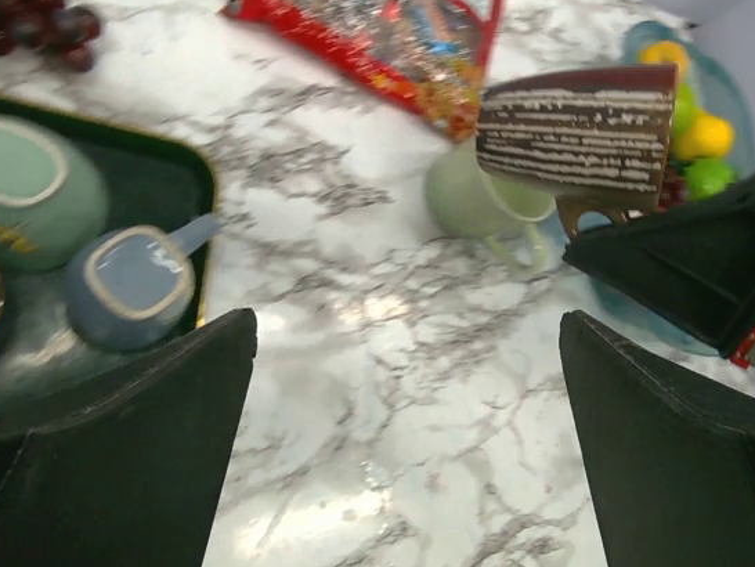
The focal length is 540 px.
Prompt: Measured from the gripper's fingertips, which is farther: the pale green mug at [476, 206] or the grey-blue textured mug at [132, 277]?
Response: pale green mug

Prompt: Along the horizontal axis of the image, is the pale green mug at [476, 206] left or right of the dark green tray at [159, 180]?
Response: right

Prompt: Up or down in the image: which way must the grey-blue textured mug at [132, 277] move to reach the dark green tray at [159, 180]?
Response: up

